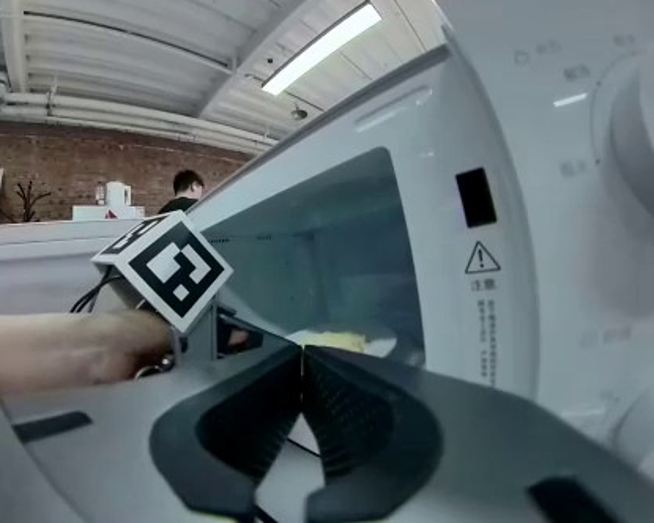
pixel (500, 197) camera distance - 7.3 centimetres.
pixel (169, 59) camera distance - 126.6 centimetres.
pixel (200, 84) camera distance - 167.5 centimetres.
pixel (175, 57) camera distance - 127.4 centimetres.
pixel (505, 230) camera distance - 7.4 centimetres.
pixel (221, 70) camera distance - 144.7 centimetres.
